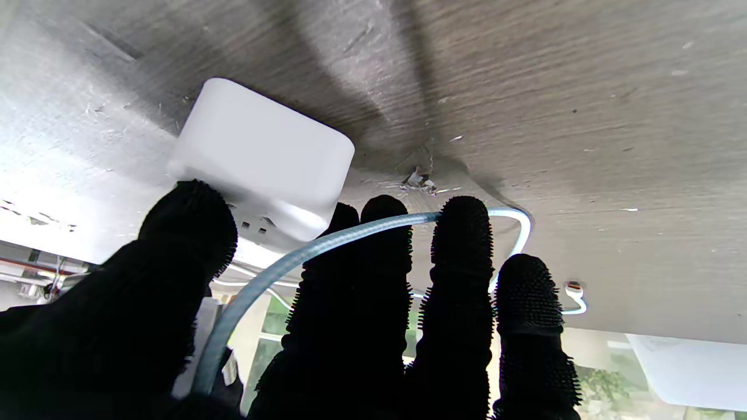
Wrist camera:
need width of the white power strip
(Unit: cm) Around 4.4 cm
